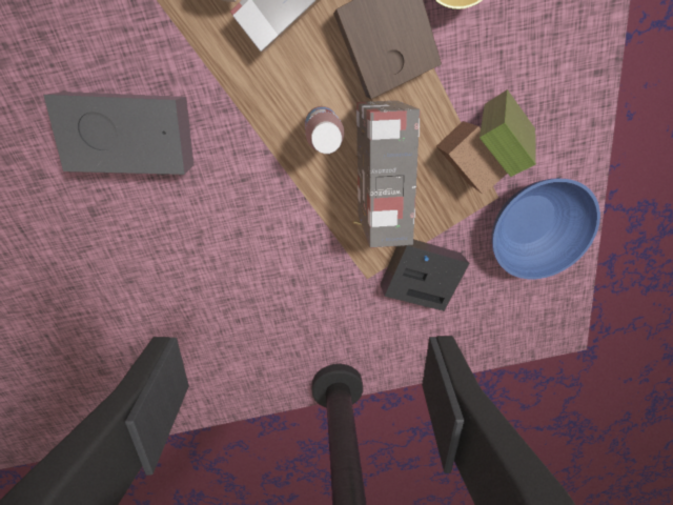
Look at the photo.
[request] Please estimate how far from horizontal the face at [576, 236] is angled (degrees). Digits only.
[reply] 57
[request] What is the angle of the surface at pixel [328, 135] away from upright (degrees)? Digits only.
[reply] 90
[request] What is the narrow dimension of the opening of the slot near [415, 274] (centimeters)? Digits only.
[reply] 1.3
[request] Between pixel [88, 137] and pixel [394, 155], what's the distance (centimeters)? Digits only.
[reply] 34.6
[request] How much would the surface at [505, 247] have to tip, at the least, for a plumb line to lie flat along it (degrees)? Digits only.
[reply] 45
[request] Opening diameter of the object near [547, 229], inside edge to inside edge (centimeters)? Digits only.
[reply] 14.2
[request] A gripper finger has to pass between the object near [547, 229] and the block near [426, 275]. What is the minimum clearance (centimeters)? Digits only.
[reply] 3.5
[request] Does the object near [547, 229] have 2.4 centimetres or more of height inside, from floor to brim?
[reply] Yes
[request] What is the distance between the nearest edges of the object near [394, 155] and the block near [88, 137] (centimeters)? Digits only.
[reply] 20.8
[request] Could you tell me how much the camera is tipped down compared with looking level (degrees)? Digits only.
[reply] 64
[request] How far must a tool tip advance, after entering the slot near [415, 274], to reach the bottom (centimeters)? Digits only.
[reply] 1.1
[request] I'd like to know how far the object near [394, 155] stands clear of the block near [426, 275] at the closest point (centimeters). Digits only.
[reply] 3.7
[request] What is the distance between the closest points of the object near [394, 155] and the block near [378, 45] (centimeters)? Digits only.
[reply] 0.6
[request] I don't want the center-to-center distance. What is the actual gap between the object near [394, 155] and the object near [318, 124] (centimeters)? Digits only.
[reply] 2.4
